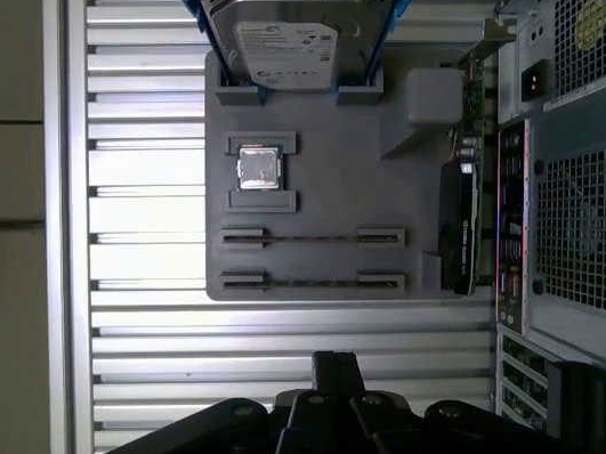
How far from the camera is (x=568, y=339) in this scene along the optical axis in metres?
0.272

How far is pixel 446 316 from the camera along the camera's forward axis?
1.243ft

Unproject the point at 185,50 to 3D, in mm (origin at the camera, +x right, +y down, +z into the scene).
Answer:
(-98, -147, 374)

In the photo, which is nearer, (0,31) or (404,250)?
(404,250)

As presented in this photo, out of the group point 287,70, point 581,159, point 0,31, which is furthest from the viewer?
point 0,31

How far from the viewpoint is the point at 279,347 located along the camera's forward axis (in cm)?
37.8

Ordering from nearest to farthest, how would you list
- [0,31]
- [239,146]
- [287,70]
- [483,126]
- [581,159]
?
[581,159]
[483,126]
[287,70]
[239,146]
[0,31]

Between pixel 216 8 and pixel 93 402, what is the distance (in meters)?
0.328

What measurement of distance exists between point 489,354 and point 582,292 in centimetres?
13.8

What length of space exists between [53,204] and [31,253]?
3.095ft

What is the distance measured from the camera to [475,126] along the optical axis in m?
0.299

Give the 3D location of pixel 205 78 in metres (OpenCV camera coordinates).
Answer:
(-0.080, -0.122, 0.369)

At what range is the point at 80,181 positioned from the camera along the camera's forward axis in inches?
14.72

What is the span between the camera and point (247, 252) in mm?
368

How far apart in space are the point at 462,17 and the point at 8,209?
1207 millimetres

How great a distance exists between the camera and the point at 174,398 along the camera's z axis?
37.9 cm

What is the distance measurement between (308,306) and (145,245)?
0.476 feet

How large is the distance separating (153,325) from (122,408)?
0.076 meters

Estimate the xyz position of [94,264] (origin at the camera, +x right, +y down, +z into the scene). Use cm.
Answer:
(-17.5, 3.1, 37.5)

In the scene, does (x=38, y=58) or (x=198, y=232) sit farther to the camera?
(x=38, y=58)

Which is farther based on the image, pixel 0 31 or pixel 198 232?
pixel 0 31

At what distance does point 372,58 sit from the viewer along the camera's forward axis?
30.1cm

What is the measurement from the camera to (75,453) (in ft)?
1.246
